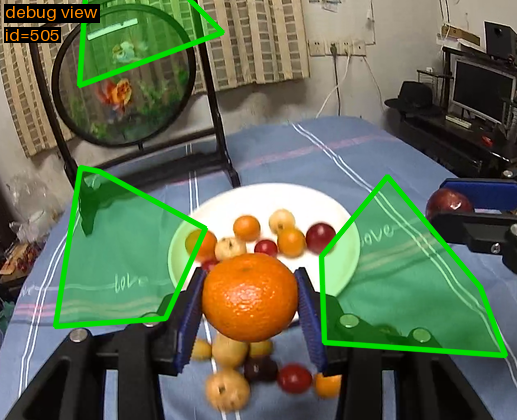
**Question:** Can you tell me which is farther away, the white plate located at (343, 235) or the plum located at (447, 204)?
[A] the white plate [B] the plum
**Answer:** A

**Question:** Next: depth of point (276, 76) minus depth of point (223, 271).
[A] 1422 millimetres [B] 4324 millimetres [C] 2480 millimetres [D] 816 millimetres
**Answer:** D

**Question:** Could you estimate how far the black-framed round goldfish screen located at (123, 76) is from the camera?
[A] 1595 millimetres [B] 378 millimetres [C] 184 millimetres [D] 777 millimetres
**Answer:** B

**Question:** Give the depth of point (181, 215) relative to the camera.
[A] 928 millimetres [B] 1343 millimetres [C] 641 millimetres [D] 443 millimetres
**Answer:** D

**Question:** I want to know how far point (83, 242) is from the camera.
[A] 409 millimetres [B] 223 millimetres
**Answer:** A

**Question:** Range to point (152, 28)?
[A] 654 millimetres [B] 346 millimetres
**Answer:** B

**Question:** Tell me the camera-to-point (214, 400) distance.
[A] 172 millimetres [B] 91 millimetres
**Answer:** A

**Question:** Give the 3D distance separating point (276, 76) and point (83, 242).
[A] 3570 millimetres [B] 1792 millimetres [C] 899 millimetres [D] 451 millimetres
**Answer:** C

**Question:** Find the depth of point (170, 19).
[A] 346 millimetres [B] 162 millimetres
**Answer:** A

